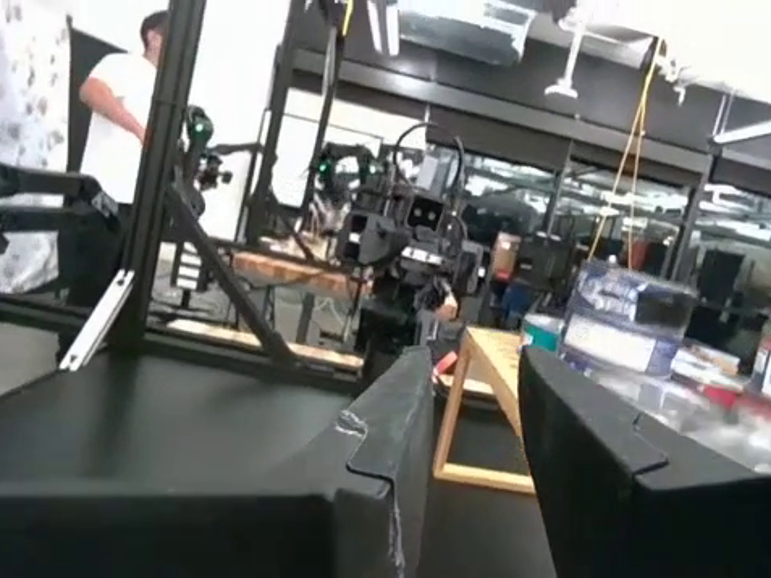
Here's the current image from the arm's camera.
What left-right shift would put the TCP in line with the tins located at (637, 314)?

About 13.0 cm to the right, I think.

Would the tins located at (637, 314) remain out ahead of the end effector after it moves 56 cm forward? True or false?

False.

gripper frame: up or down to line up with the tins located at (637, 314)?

It's down.

